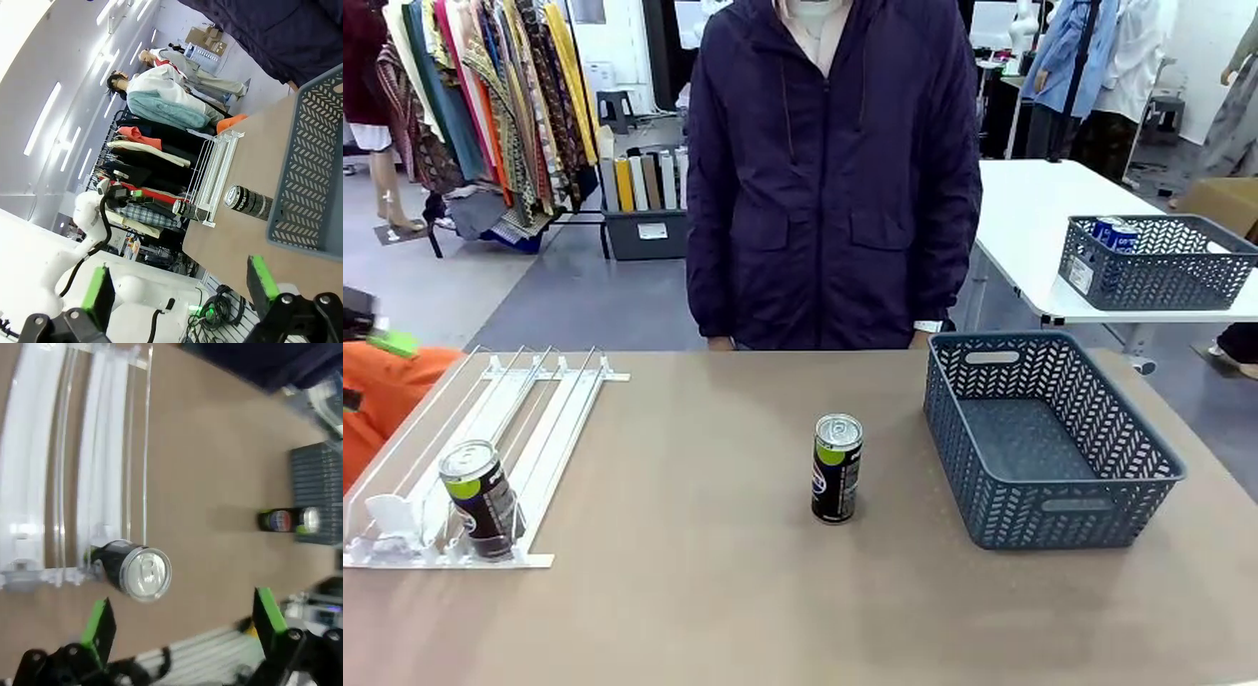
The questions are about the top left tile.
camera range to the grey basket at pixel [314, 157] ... 16.7 in
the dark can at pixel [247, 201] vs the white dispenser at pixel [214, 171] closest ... The dark can
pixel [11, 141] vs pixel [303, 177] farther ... Pixel [11, 141]
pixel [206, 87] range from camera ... 141.8 in
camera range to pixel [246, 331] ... 27.3 in
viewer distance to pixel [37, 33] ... 94.2 in
